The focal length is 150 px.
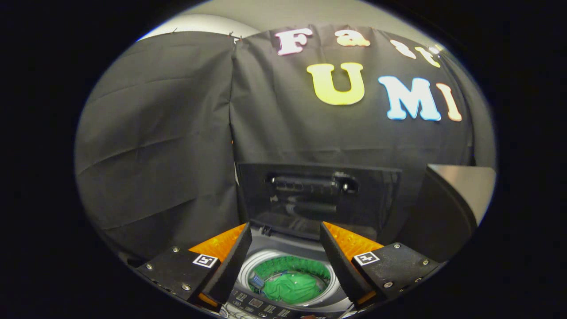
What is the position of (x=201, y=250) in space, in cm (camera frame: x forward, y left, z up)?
(7.8, 6.7, -7.6)

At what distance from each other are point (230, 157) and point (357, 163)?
68.1 centimetres

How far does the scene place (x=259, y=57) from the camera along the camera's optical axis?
2.211 ft

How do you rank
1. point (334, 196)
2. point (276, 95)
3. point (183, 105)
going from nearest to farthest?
point (334, 196)
point (183, 105)
point (276, 95)

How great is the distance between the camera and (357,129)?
2.209ft

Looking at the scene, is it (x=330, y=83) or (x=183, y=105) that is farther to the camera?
(x=330, y=83)

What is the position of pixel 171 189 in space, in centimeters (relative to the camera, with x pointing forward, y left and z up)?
(51.4, 55.3, -13.1)

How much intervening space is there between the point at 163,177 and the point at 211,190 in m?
0.273

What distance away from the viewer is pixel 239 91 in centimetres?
71.2

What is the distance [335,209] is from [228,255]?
256mm

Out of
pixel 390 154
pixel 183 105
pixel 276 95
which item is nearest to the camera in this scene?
pixel 183 105

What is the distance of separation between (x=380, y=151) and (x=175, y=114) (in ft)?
3.449

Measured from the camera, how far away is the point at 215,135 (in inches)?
26.76

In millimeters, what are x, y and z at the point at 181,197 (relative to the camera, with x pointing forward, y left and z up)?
(556, 523, -183)

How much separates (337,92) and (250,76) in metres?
0.520

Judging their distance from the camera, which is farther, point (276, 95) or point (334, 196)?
point (276, 95)

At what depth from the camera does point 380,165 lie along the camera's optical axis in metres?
0.664

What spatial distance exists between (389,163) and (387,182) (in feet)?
1.835

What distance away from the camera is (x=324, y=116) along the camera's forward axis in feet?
2.323

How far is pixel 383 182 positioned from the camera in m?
0.225

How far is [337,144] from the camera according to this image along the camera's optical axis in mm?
721

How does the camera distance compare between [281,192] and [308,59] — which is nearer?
[281,192]

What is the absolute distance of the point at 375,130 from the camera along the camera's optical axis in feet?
2.099
